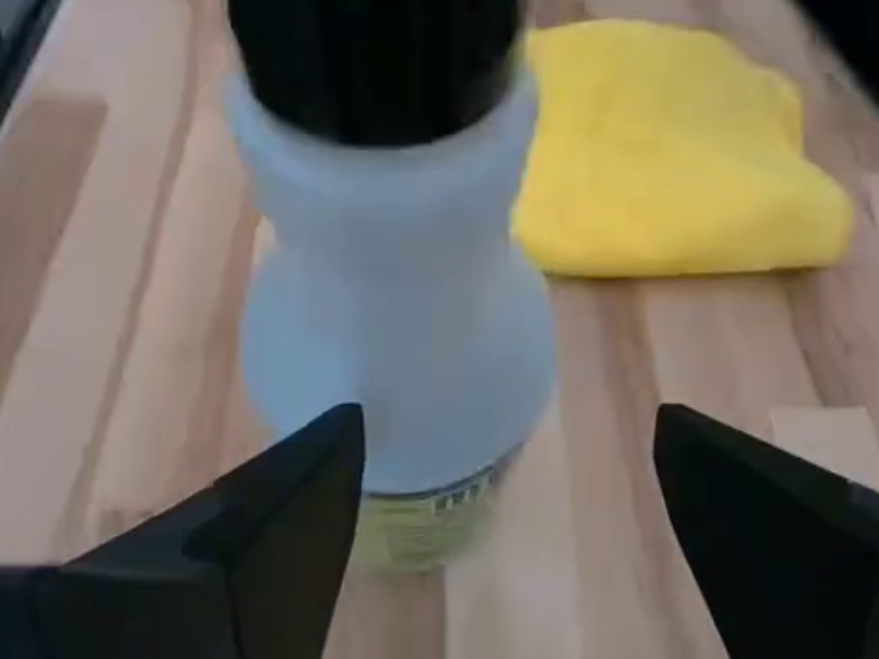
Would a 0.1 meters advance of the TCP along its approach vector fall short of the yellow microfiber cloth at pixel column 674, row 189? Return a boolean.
true
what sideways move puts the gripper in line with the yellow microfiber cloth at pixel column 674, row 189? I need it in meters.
I'd say 0.089 meters right.
